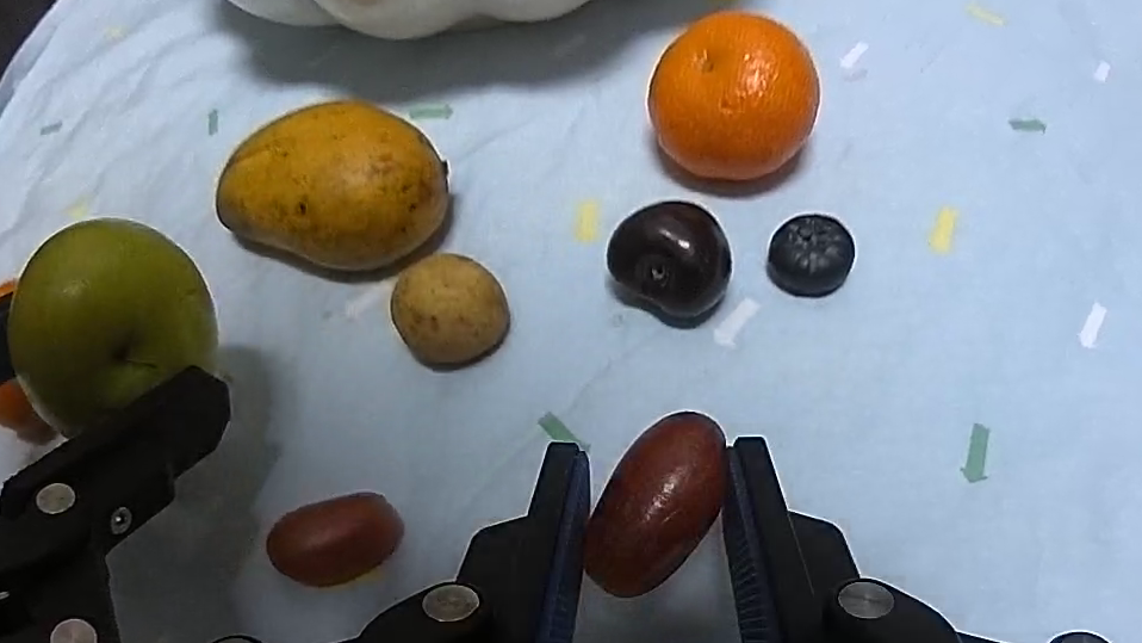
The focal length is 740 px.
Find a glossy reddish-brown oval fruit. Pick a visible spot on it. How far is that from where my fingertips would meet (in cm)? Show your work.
Where the fingertips would meet: at (659, 471), depth ≈ 12.9 cm
Glossy reddish-brown oval fruit: at (658, 505), depth ≈ 10.6 cm
Ahead = object depth - fingertip depth = 10.6 - 12.9 = -2.3 cm
Right of the fingertips ≈ 0.0 cm
Down from the fingertips ≈ -0.1 cm
Distance = √(ahead² + right² + down²) = √((-2.3)² + 0.0² + (-0.1)²) = 2.3 cm
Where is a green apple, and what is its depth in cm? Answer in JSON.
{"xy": [109, 311], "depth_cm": 10.9}
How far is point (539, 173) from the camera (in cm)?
20.8
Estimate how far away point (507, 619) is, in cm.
7.5
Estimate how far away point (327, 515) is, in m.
0.138
